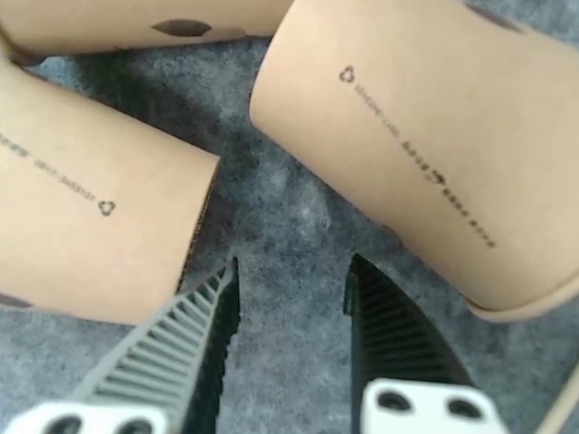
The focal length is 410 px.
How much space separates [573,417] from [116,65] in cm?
21.3

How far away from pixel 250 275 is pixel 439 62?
3.75 inches

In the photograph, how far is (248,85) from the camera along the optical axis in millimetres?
153

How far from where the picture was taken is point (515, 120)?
0.285ft

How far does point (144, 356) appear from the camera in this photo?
8.5 cm

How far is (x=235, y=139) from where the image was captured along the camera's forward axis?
153mm

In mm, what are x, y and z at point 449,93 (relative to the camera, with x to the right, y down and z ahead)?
(34, -26, 89)

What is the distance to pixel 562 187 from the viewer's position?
0.087m

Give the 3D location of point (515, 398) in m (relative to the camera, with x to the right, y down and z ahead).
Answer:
(0.083, 0.067, 0.153)

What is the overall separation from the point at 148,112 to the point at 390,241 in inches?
3.96

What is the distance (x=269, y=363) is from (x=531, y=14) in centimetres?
16.4

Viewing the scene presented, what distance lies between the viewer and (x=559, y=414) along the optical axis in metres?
0.152

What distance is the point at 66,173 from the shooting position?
0.091 meters

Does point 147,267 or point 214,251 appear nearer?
point 147,267

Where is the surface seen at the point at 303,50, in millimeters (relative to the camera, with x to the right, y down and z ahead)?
(3, -38, 95)

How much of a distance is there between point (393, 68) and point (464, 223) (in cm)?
3.8

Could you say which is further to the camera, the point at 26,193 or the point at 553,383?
the point at 553,383

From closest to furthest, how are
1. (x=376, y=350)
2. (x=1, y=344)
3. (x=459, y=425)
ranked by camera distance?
1. (x=459, y=425)
2. (x=376, y=350)
3. (x=1, y=344)

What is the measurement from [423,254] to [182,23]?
87 millimetres

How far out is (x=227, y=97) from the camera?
153 mm

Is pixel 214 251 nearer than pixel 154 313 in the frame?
No

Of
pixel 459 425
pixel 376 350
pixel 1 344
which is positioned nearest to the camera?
pixel 459 425

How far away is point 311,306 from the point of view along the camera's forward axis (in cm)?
15.2
